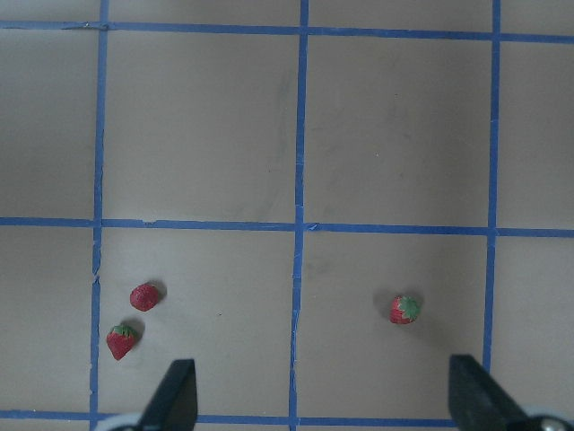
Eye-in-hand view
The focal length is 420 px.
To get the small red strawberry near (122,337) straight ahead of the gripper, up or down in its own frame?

down

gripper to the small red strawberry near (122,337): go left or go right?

left

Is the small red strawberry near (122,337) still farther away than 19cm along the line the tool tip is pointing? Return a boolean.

true

